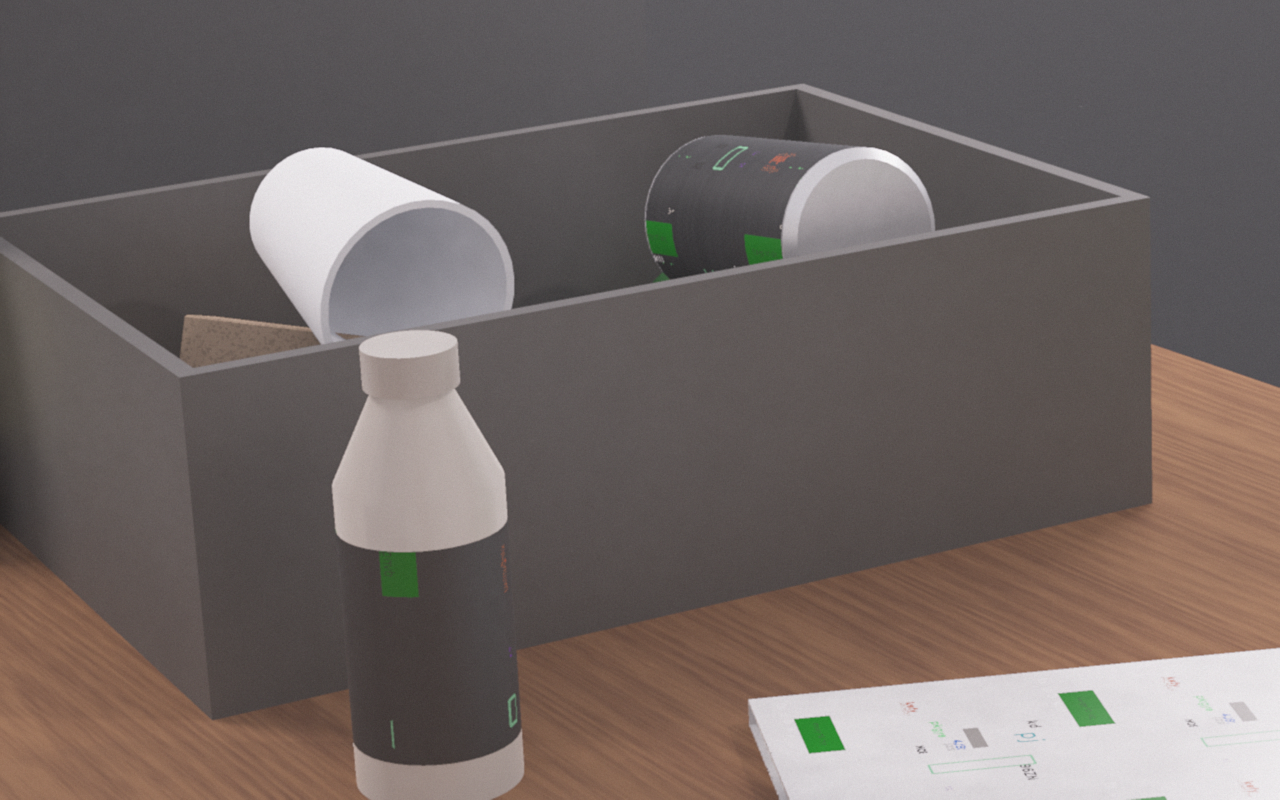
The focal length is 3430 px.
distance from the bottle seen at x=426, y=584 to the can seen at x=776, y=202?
0.29 metres.
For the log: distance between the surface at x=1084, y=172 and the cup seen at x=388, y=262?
3.70 metres.
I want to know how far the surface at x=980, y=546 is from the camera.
1.27 metres.
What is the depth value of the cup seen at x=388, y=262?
1.31 metres.
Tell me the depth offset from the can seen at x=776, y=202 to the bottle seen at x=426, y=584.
-0.23 metres.
